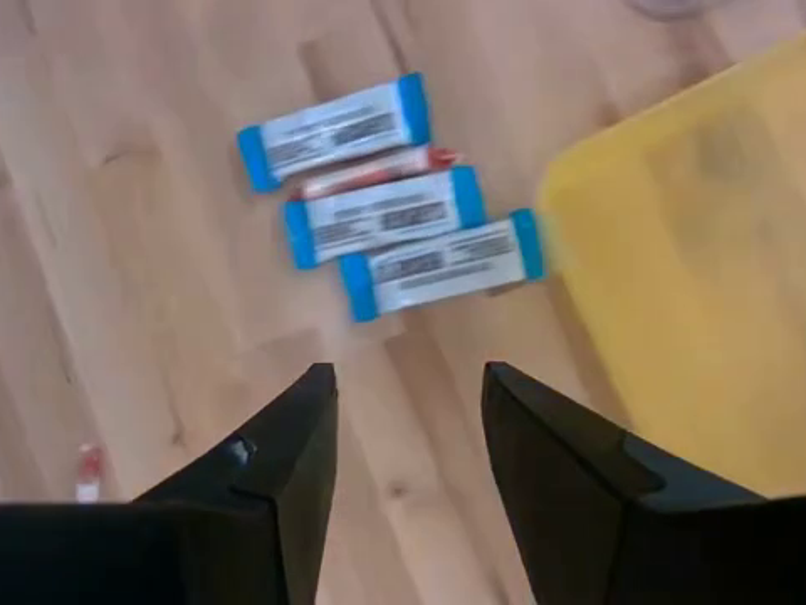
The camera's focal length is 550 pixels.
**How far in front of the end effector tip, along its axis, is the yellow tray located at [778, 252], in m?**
I'd say 0.143 meters.

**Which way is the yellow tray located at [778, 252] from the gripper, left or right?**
Right, no doubt.

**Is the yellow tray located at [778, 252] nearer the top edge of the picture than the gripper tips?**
Yes.

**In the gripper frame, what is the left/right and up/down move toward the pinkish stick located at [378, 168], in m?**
The gripper should go 0.008 meters left and 0.022 meters up.

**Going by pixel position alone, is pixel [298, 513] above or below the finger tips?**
In the image, pixel [298, 513] is below the finger tips.

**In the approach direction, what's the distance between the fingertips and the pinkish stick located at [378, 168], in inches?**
Close to 6.7 inches.

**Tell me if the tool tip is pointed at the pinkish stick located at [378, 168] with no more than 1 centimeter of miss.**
No

